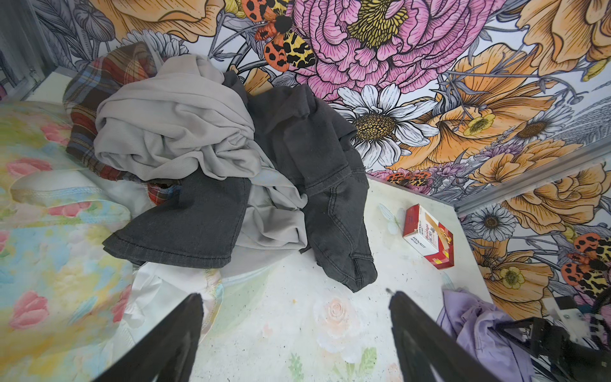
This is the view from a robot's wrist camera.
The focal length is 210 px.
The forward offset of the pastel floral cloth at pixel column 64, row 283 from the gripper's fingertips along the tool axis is 0.106 metres.
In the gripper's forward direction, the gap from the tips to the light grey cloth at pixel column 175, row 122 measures 0.215 metres.
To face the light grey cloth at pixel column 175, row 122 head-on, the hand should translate 0.152 metres left and 0.032 metres up.
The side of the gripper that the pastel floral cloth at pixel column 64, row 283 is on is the left.
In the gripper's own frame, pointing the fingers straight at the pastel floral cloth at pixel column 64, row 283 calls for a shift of 0.255 metres left and 0.108 metres down.
